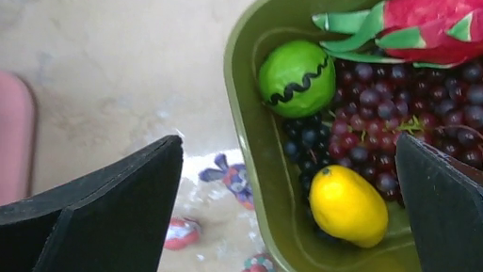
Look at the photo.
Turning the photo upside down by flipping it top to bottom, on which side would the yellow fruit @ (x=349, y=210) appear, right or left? right
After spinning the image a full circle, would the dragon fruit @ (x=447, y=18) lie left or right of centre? right
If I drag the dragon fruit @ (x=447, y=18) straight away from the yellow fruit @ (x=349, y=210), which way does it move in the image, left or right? right
